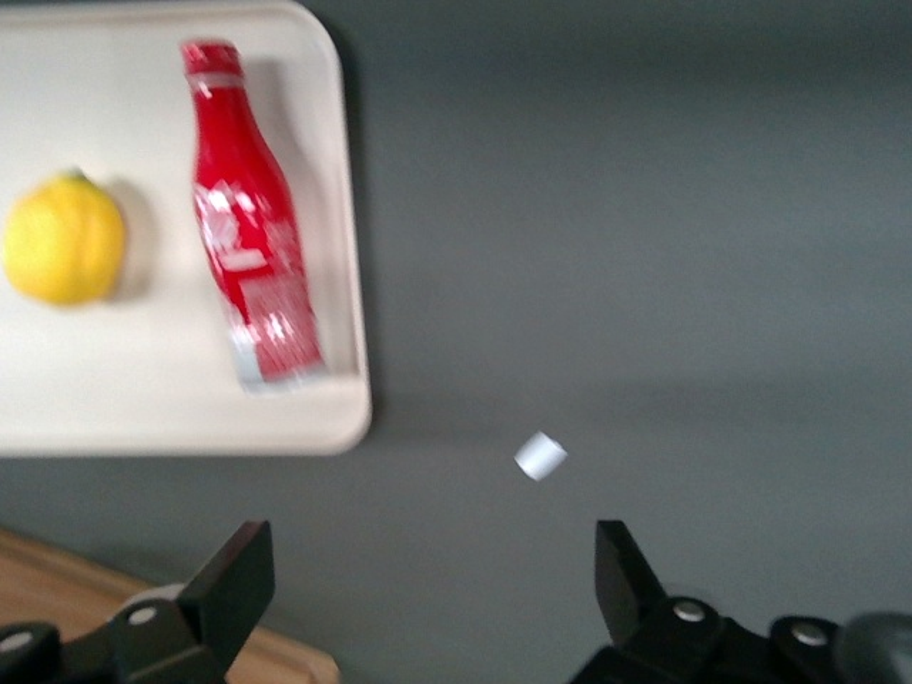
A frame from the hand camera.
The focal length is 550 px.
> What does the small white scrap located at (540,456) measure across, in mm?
31 millimetres.
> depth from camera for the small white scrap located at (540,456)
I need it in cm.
37.0 centimetres.
